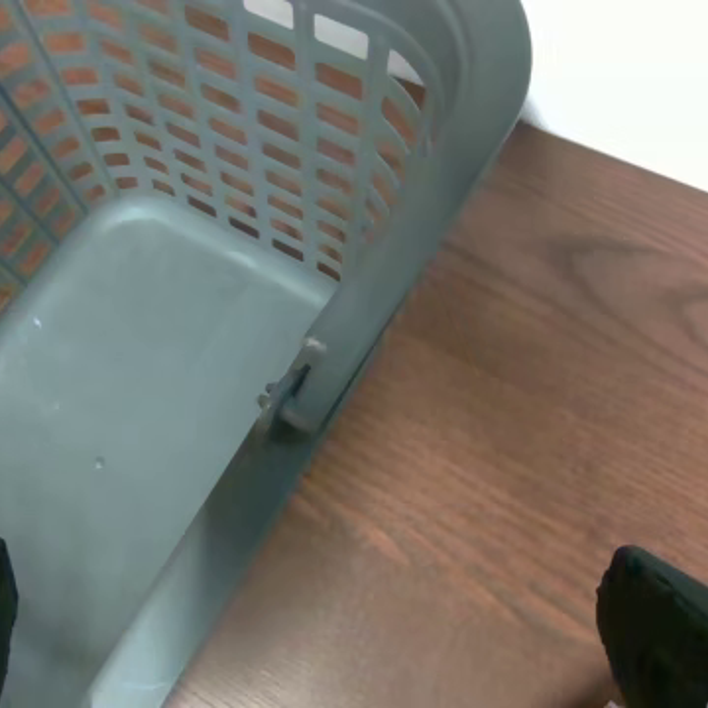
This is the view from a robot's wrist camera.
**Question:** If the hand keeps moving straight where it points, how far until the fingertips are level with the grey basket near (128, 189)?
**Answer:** Approx. 38.9 cm

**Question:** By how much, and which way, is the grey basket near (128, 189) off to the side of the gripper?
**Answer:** Left: 13.4 cm

